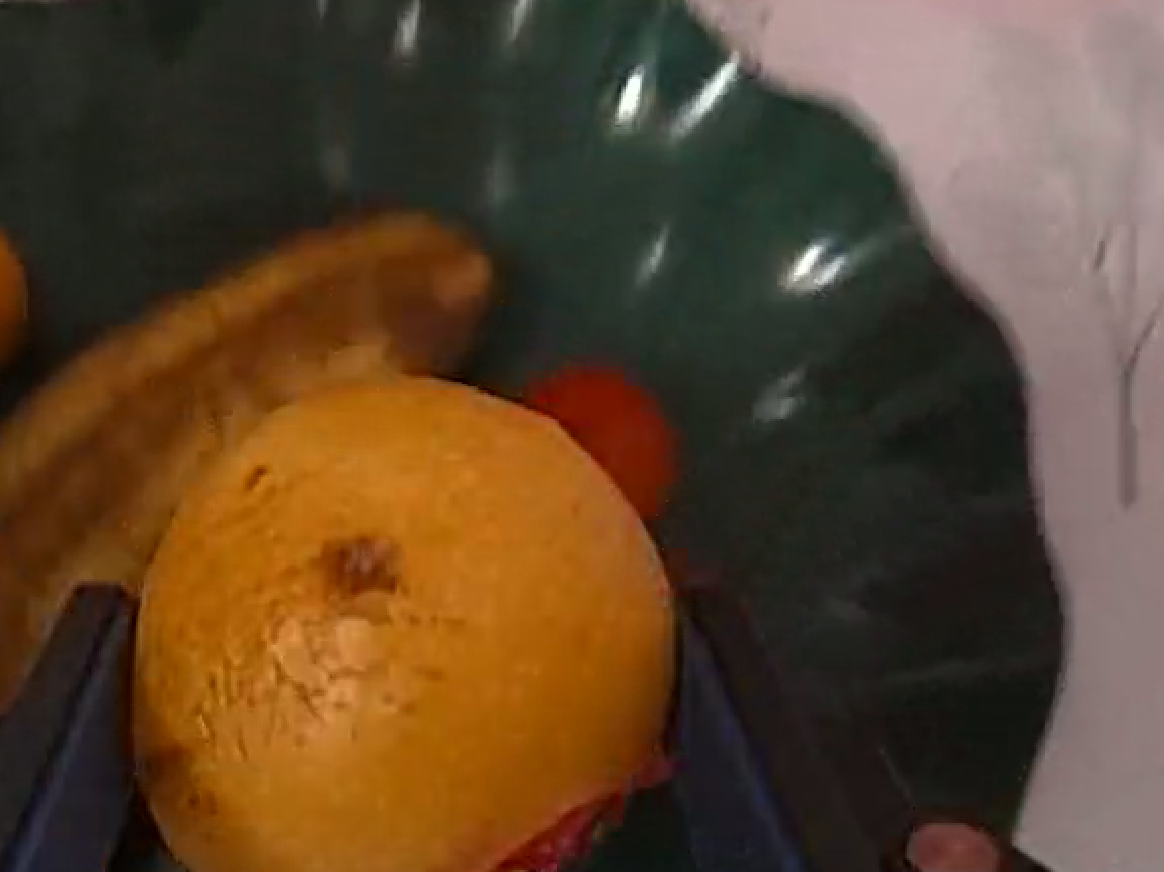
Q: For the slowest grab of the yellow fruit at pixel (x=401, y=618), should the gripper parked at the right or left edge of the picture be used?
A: right
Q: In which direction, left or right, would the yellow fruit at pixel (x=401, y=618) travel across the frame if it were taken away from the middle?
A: left
